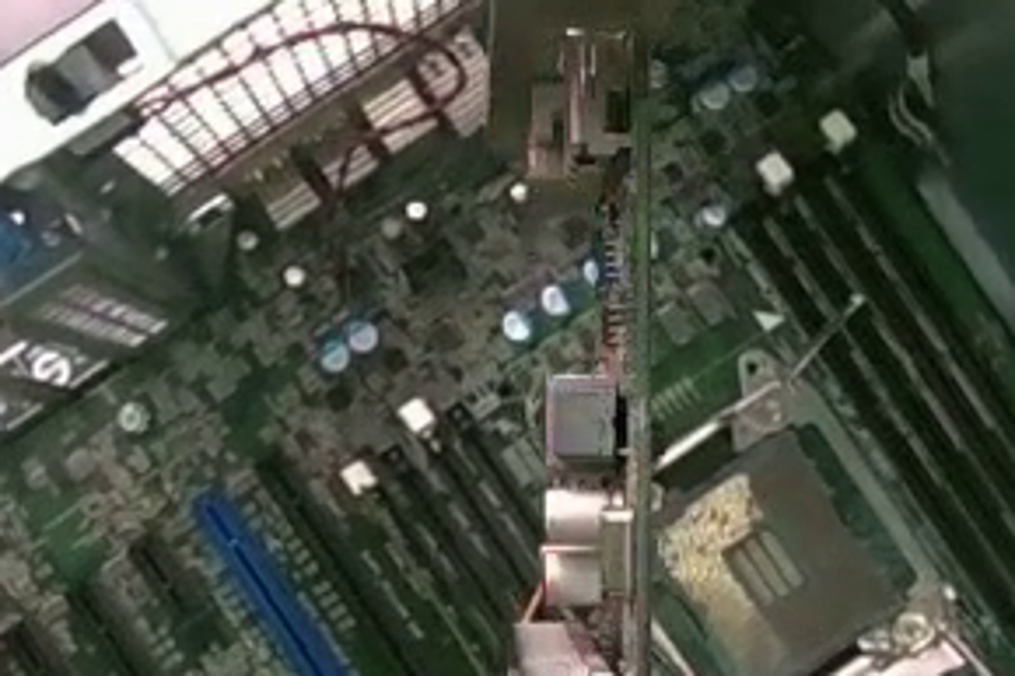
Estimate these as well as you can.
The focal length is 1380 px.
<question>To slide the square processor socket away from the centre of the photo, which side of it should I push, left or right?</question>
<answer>left</answer>
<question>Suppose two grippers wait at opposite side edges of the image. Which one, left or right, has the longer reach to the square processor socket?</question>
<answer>left</answer>
